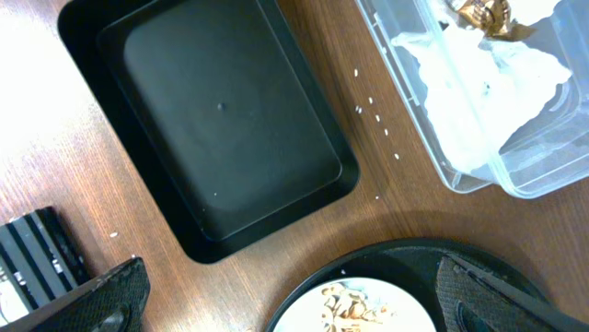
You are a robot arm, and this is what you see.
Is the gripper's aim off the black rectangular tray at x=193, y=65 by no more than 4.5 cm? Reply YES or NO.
NO
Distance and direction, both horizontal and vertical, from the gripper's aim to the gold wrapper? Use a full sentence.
The planar move that aligns the end effector with the gold wrapper is 19.6 cm right and 7.7 cm up.
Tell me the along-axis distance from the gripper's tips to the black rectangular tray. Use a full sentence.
The approach depth from the fingertips to the black rectangular tray is about 25.2 cm.
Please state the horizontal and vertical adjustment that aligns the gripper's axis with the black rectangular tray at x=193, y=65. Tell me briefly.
You'd move 10.5 cm left and 3.1 cm up.
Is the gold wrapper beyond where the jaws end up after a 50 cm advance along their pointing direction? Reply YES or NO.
NO
